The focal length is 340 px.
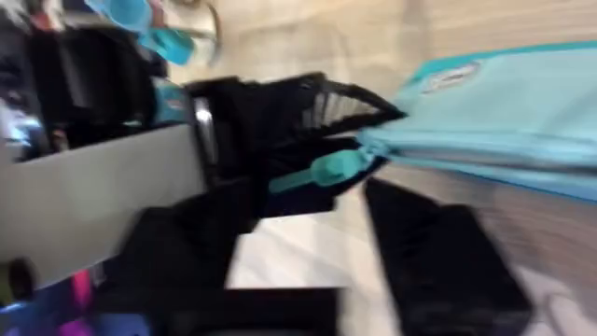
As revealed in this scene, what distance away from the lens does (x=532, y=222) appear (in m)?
0.225

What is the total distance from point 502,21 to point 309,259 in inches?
12.54

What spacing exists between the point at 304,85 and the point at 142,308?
0.139m

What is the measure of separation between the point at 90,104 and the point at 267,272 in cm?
36.7

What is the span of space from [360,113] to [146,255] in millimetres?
144

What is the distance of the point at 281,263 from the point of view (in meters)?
0.479

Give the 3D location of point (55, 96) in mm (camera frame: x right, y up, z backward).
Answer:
(-158, 42, -218)

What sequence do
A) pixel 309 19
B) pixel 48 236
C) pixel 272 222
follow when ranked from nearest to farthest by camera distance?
pixel 48 236 < pixel 309 19 < pixel 272 222

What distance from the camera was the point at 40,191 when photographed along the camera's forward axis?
0.493ft

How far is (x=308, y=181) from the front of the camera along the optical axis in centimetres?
20.9

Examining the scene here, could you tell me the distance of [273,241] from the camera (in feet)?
1.598

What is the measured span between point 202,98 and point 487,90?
0.510ft

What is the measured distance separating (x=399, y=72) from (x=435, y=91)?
87 mm

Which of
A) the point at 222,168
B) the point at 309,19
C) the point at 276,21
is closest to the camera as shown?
the point at 222,168

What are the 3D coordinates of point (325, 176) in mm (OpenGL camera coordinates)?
(13, -8, -202)

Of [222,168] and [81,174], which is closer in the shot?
[81,174]

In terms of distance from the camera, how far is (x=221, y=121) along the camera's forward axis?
0.202 m

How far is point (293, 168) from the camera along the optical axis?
0.699 ft

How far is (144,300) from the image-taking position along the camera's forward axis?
10.2 cm

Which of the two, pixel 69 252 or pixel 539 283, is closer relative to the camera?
pixel 69 252

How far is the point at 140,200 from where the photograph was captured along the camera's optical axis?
0.181 m

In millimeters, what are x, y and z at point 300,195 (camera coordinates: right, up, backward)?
(-1, -20, -213)

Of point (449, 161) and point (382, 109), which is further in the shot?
point (382, 109)
